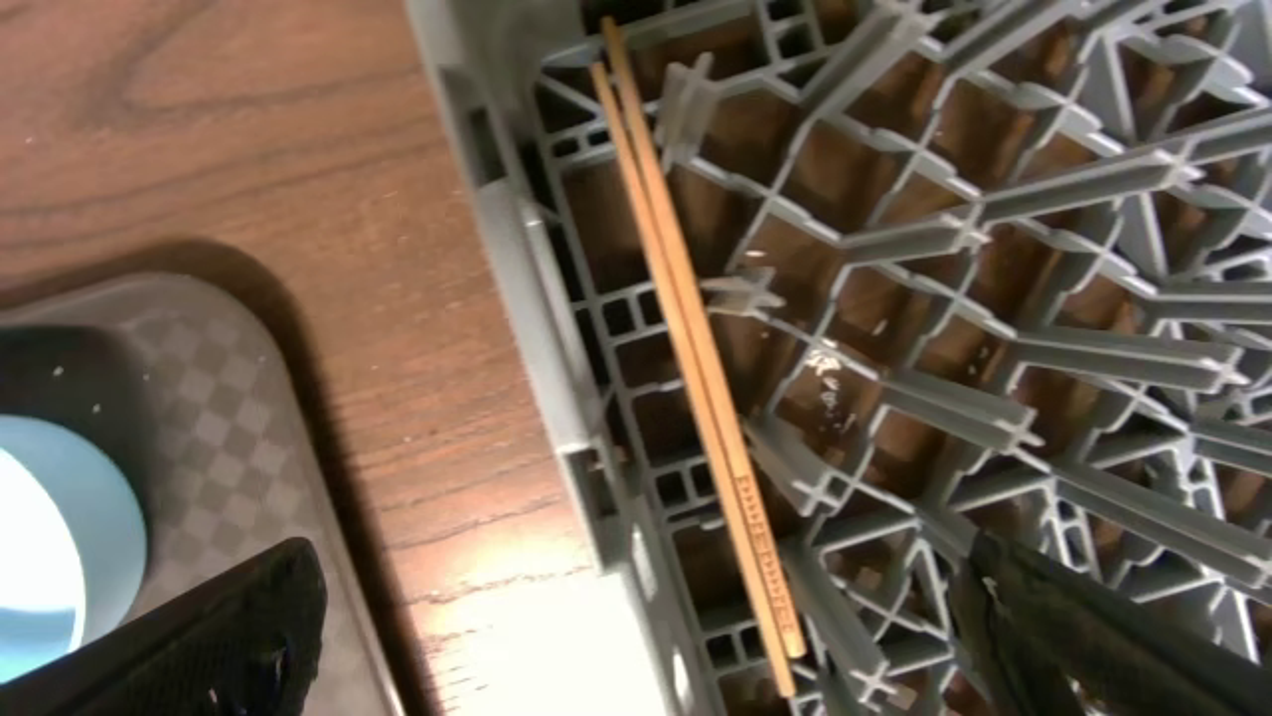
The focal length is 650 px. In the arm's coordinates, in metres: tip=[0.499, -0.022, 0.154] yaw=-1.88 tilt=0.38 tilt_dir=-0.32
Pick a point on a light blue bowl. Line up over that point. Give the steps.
Light blue bowl: pixel (72, 528)
Where the gripper would land: (629, 430)
Gap right in the image: about -0.187 m
Gap up in the image: about -0.029 m
Image right, in the arm's axes = (cos(yaw), sin(yaw)) = (cos(-1.88), sin(-1.88)) = (-0.304, -0.953)
Image up, in the arm's axes = (-sin(yaw), cos(yaw)) = (0.953, -0.304)
Move = gap right * image right + gap up * image up = -0.187 * (-0.304, -0.953) + (-0.029) * (0.953, -0.304) = (0.029, 0.187) m
New position = tip + move = (0.499, -0.022) + (0.029, 0.187) = (0.528, 0.165) m
Distance to move = sqrt(0.029^2 + 0.187^2) = 0.189 m
Lined up before the move (within 0.02 m)? 0.189 >= 0.02, so no
